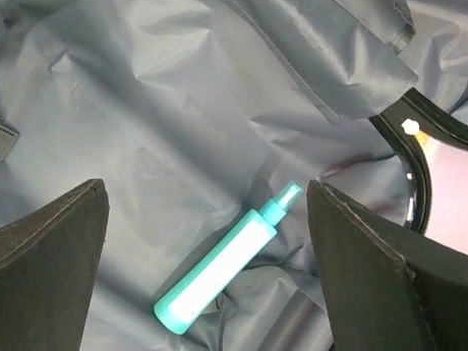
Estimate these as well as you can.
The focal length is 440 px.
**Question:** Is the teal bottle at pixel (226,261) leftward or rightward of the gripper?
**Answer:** right

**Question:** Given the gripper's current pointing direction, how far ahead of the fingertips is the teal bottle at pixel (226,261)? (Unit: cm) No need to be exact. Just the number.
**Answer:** 9

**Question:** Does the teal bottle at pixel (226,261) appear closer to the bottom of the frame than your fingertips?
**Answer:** yes

